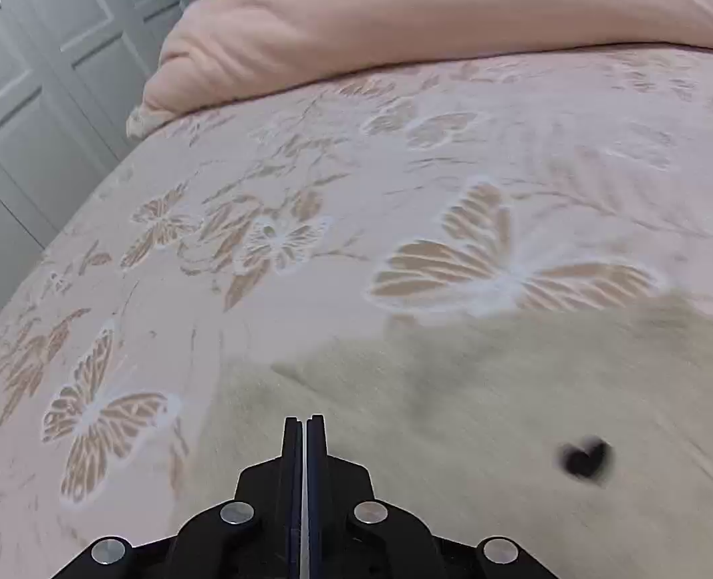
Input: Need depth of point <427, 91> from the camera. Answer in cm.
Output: 38.5 cm
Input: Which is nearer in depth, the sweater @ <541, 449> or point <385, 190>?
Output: the sweater @ <541, 449>
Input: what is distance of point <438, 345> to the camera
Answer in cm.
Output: 18.4 cm
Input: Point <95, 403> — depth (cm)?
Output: 22.4 cm
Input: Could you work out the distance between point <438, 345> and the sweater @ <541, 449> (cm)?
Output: 6.7 cm
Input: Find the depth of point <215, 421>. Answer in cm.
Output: 19.2 cm
